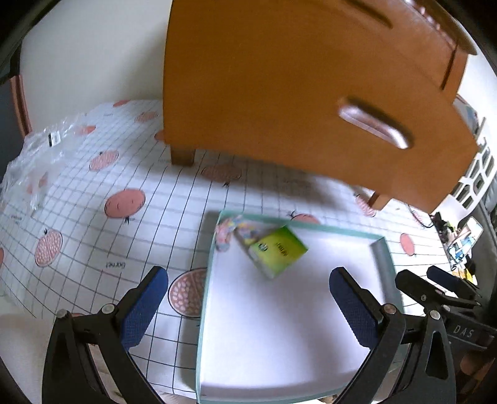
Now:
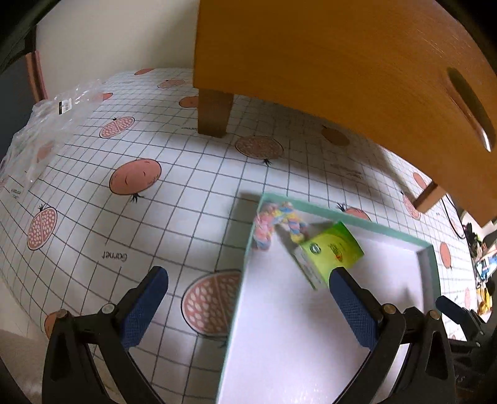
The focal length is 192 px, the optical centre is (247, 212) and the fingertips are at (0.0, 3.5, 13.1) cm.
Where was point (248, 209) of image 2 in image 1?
[212, 223]
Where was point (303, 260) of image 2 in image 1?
[256, 256]
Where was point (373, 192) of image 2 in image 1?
[325, 199]
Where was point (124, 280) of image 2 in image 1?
[125, 282]
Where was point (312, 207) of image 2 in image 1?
[262, 217]
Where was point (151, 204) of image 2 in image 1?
[140, 224]
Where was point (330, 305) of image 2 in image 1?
[279, 290]
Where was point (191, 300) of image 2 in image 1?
[174, 291]
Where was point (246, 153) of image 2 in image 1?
[211, 179]
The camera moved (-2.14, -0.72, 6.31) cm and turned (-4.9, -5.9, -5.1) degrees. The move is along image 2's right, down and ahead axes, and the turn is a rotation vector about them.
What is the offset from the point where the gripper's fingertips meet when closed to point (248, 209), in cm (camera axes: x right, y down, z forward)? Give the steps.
Same point in image 1: (212, 223)
Lens distortion: too large to triangulate
Depth by eye ≈ 19.8 cm
Right of the camera = (x - centre x) × depth / focal length = (248 - 247) × 19.8 / 192 = 0.1 cm
Down from the camera = (y - centre y) × depth / focal length = (209 - 212) × 19.8 / 192 = -0.3 cm
From the fingertips = (right, down, depth) - fingertips = (0.1, -0.3, 19.8) - (0.0, 3.5, 13.1) = (0.1, -3.8, 6.7) cm
Would closing now pinch that exact spot? no
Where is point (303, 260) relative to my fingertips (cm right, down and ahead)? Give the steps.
Same point in image 1: (256, 256)
Lens distortion: too large to triangulate
Depth by eye ≈ 16.3 cm
Right of the camera ≈ 5.0 cm
Down from the camera ≈ 4.3 cm
From the fingertips = (right, down, depth) - fingertips = (5.0, 4.3, 16.3) - (0.0, 3.5, 13.1) = (5.0, 0.8, 3.2) cm
Would closing now pinch that exact spot? no
